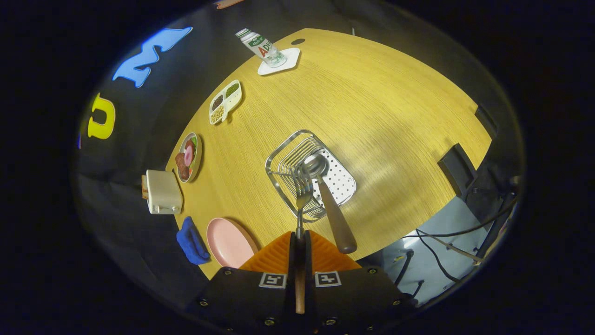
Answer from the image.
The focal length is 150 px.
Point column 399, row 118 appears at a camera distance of 210 mm.
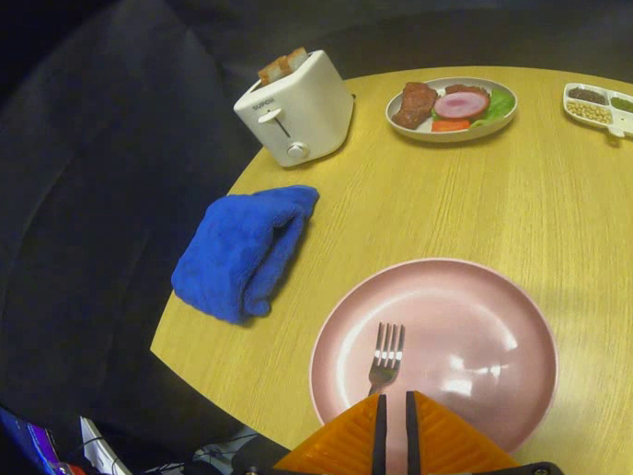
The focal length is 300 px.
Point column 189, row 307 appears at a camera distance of 439 mm.
